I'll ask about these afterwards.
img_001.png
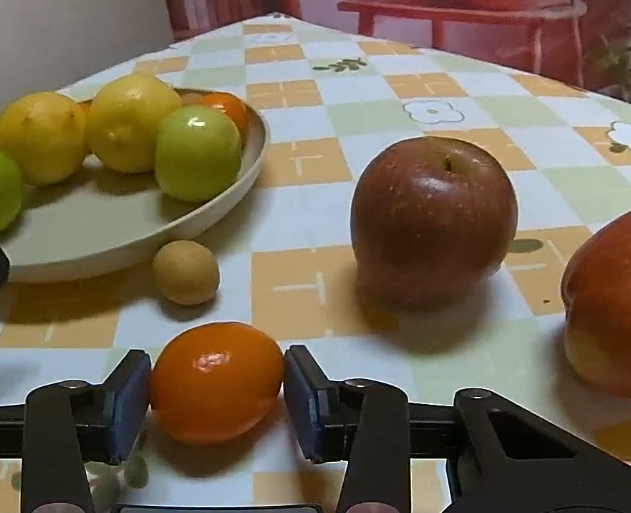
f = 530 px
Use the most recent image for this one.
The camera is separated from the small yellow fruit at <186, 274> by 20.1 cm.
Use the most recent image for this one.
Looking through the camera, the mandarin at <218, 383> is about 12.8 cm away.
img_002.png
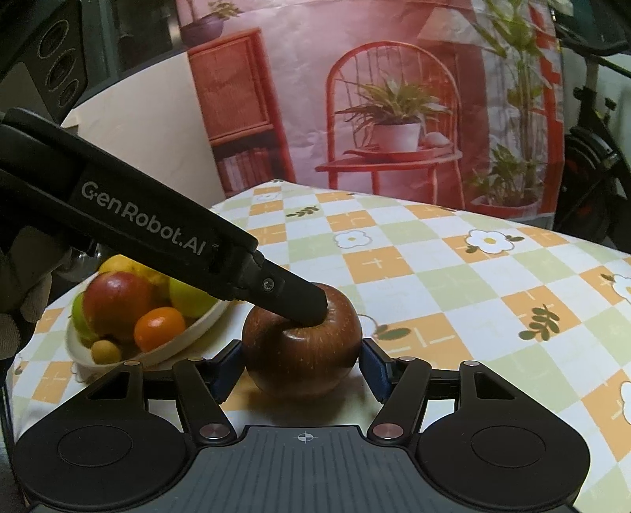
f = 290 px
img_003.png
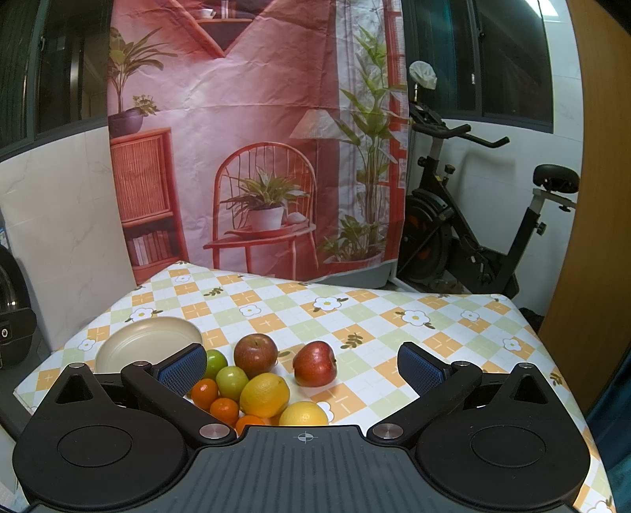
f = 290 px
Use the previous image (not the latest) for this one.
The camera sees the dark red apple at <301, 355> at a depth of 11.5 cm.
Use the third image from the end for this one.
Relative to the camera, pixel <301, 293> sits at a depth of 21.8 cm.
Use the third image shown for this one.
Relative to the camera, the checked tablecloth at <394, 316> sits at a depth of 54.9 cm.
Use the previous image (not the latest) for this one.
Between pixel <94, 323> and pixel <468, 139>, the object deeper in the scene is pixel <468, 139>.
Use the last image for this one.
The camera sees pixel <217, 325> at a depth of 53.6 cm.
